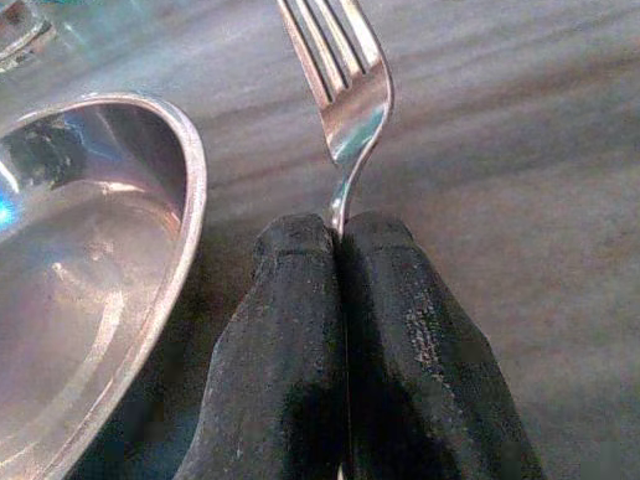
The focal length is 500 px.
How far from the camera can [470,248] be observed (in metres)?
0.11

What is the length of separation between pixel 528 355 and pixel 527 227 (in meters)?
0.03

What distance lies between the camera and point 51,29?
349mm

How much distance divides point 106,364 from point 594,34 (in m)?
0.16

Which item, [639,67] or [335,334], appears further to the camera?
[639,67]

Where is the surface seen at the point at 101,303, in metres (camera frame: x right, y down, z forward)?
(-0.063, 0.018, 0.142)

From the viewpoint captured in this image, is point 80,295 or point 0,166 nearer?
point 80,295

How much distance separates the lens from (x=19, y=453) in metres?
0.12

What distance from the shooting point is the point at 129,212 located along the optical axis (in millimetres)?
162

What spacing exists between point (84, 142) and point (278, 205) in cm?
7.9

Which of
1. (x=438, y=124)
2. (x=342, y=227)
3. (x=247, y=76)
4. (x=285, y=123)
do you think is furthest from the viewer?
(x=247, y=76)

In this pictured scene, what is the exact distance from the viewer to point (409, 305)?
0.220ft

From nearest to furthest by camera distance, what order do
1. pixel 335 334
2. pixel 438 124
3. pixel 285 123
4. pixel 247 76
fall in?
1. pixel 335 334
2. pixel 438 124
3. pixel 285 123
4. pixel 247 76

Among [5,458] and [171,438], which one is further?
[5,458]

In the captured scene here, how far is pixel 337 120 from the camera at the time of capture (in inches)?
5.37

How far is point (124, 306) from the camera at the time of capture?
0.453 feet

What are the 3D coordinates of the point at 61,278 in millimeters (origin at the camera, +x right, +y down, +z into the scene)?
(-81, 12, 154)

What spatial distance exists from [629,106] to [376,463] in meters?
0.10

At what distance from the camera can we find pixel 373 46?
0.463 ft

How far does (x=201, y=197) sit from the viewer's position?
10.9 cm

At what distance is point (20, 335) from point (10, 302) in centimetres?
1.6

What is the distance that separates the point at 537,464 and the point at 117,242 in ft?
0.44

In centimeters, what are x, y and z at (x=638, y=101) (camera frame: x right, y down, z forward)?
(7.3, -3.2, 11.5)
